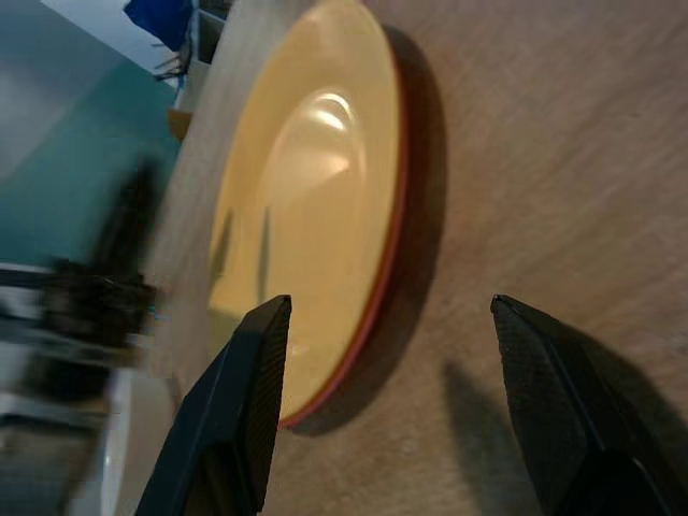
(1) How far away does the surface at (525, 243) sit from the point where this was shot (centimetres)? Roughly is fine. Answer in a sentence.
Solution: The surface at (525, 243) appears at a camera distance of 12 cm.
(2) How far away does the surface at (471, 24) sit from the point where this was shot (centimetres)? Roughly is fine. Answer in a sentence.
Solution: The surface at (471, 24) appears at a camera distance of 15 cm.
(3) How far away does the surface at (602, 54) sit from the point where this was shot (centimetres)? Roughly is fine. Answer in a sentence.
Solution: The surface at (602, 54) appears at a camera distance of 10 cm.
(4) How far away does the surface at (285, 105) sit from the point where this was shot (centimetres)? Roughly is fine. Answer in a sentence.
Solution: The surface at (285, 105) appears at a camera distance of 26 cm.
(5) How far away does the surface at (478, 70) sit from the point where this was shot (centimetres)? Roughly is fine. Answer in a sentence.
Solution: The surface at (478, 70) appears at a camera distance of 14 cm.
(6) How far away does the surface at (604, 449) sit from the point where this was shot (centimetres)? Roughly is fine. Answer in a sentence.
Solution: The surface at (604, 449) appears at a camera distance of 7 cm.
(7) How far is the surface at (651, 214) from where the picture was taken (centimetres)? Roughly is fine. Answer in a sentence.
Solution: The distance from the camera to the surface at (651, 214) is 9 cm.
